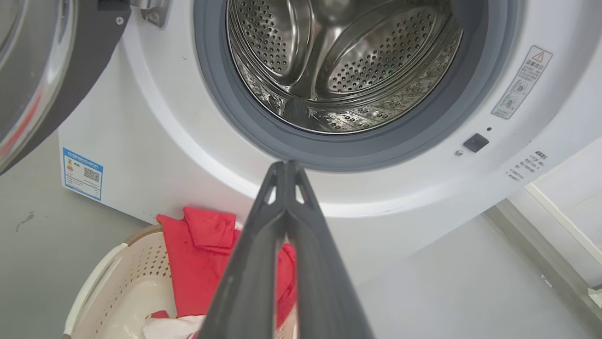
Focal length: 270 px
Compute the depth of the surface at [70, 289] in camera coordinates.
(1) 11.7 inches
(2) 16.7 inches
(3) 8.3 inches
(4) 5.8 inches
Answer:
(2)
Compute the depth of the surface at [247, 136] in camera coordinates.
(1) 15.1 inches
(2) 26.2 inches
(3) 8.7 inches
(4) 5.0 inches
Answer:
(1)
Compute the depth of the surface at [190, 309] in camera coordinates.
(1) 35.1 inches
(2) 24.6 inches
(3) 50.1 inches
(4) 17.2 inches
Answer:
(4)
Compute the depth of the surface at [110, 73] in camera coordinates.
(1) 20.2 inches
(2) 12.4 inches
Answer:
(2)
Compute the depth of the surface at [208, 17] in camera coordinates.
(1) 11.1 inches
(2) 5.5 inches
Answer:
(1)
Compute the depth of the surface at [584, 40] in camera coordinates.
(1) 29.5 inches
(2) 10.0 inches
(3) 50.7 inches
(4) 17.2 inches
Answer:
(2)
